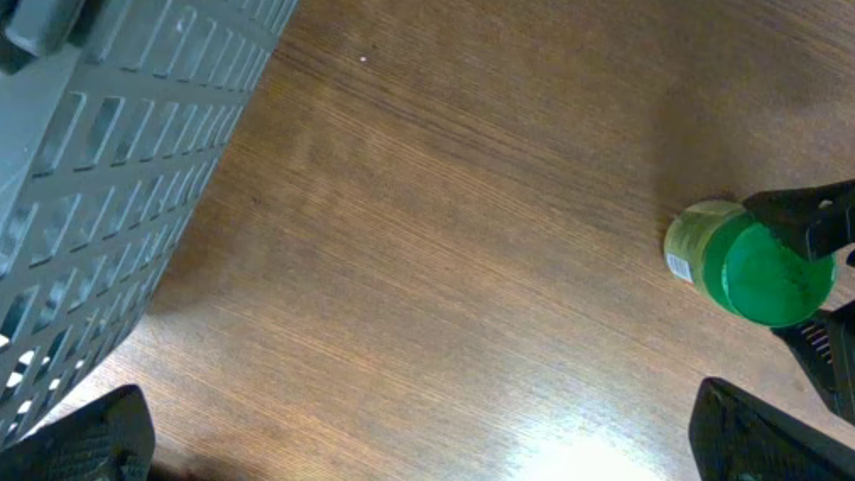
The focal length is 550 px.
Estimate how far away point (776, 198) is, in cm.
30.5
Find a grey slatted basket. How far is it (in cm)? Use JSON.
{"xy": [98, 130], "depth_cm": 18.2}
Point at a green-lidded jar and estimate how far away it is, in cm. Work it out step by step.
Position in the image: (725, 257)
Endpoints: (673, 223), (820, 307)
Size in the image = √((820 - 673)² + (307 - 223)²) = 169 px
Real size ≈ 10.0 cm
Distance from the camera = focal length · real size / size in the image = 550 · 10.0 / 169 = 32.5 cm
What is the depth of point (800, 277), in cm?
30.1
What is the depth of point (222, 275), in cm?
40.3
